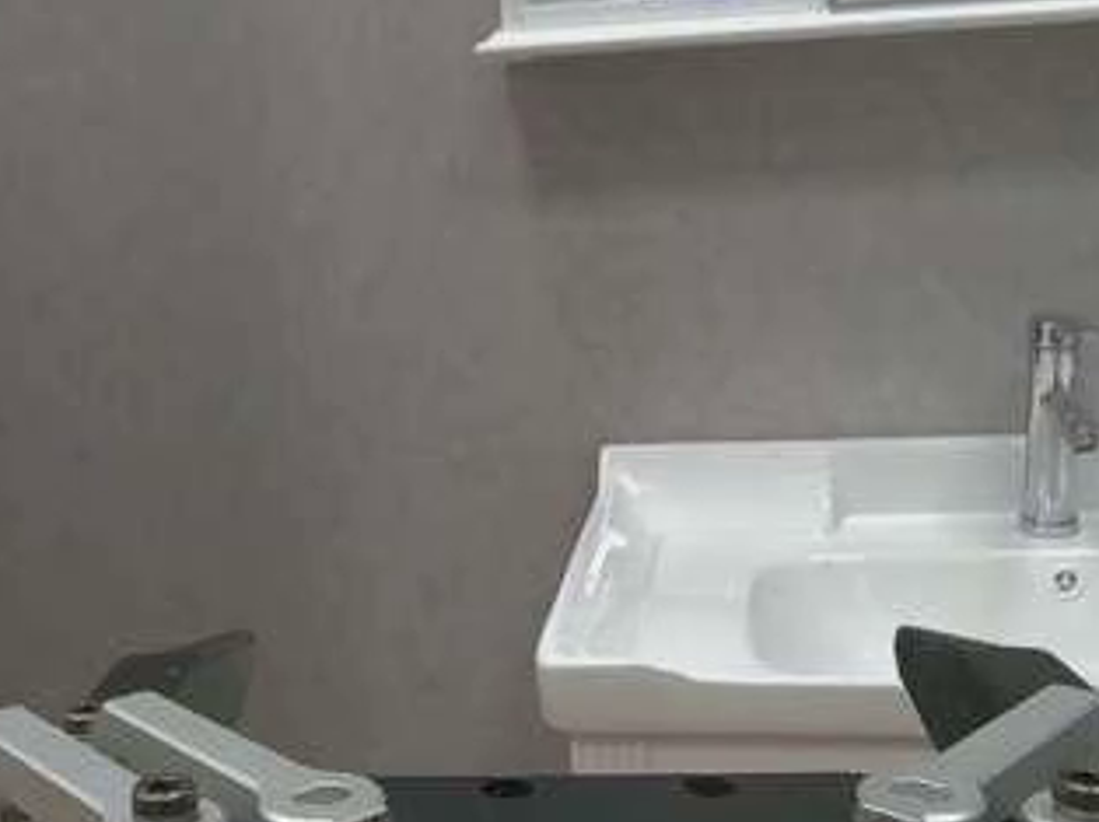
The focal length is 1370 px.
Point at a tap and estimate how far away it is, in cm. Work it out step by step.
Position in the image: (1055, 435)
Opposite edges: (1056, 537), (1069, 320)
Span in the image = sqrt((1069 - 1056)^2 + (537 - 320)^2) = 217 px
Physical span ≈ 18.9 cm
Distance = focal length * physical span / span in the image = 1370 * 18.9 / 217 = 119.3 cm
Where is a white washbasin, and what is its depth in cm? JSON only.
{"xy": [736, 592], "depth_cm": 106.9}
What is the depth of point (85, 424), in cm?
139.4
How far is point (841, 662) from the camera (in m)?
1.061
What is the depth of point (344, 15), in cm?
127.5
